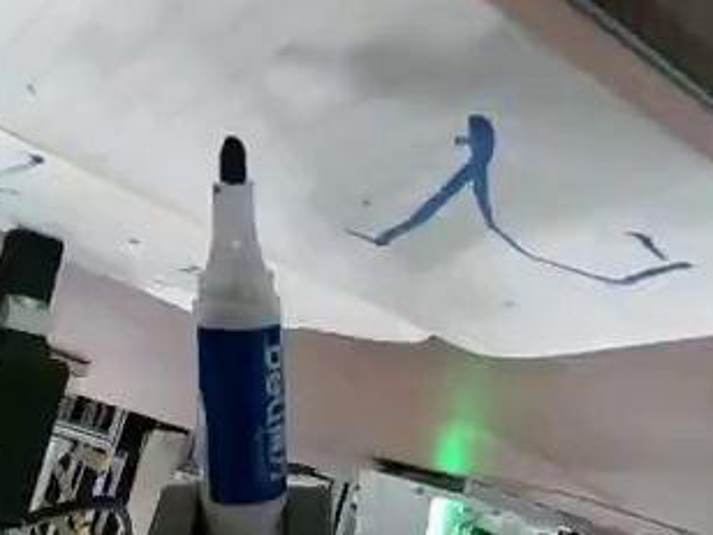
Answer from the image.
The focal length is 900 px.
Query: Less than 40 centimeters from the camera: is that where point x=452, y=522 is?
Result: No.
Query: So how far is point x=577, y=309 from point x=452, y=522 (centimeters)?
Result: 72.8
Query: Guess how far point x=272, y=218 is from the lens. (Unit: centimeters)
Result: 22.0
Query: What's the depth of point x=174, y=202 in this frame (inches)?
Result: 8.8
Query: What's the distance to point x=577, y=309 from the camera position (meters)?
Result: 0.221
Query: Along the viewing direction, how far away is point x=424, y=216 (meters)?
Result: 0.194
